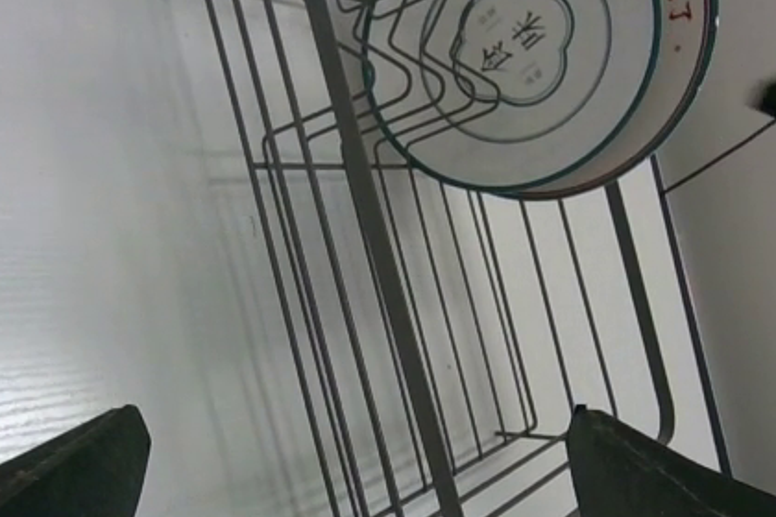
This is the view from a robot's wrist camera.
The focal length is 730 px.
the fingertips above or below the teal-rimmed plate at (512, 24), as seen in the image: below
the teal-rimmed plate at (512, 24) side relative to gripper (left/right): right
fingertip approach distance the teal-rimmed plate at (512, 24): 34.0 cm
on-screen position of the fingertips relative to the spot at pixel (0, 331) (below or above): below
